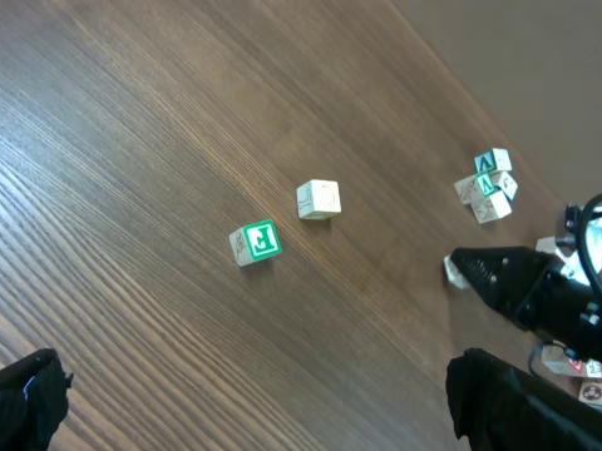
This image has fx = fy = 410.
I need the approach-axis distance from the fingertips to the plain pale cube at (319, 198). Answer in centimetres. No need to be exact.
27
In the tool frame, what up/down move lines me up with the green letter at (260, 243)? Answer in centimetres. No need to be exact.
down 9
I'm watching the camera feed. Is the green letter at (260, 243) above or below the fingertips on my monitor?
above
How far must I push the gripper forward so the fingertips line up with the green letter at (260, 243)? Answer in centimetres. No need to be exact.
22
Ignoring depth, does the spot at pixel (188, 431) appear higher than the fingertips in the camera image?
no
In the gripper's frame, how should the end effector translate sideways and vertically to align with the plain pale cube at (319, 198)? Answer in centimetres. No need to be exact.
right 5; down 7
